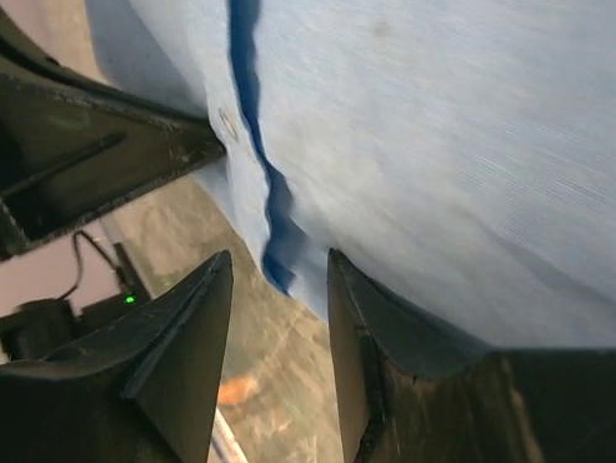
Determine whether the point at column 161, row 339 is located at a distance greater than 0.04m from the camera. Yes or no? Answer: Yes
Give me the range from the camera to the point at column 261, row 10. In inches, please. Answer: The camera is 4.5in from the point at column 261, row 10.
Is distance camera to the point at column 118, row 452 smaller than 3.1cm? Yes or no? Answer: No
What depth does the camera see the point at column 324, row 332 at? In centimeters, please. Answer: Estimated at 18.2cm.
